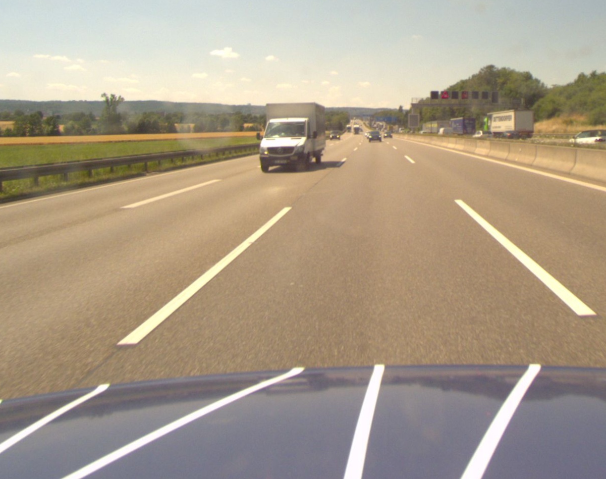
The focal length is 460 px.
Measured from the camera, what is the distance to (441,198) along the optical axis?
10.6 m

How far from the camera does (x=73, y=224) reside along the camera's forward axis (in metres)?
10.3

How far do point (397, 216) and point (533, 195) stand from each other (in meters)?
3.96

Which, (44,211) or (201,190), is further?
(201,190)

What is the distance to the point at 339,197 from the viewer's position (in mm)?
11837

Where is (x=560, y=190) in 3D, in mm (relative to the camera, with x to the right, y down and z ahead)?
(6391, -1112, 10517)

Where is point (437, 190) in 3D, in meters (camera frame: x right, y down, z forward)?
(3.61, -1.26, 11.84)

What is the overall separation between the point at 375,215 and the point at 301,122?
11.7m

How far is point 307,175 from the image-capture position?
58.5 ft

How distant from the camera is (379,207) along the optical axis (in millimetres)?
10049

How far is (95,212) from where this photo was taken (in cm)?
1169

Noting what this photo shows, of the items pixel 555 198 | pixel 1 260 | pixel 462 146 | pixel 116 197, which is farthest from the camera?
pixel 462 146

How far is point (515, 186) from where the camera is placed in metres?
11.6

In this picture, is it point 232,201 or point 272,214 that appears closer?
point 272,214

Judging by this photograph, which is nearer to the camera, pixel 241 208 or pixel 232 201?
pixel 241 208

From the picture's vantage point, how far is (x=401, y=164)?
21.0 m

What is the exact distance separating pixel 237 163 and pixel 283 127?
672 cm

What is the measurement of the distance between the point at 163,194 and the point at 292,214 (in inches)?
244

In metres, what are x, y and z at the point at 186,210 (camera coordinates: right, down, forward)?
(-2.56, -0.73, 11.24)

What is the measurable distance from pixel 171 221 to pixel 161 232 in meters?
0.97

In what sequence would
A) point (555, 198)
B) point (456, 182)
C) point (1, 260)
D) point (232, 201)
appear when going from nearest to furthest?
point (1, 260) < point (555, 198) < point (232, 201) < point (456, 182)

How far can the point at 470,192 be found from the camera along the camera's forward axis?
11.3 m

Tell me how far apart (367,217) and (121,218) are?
5210 mm
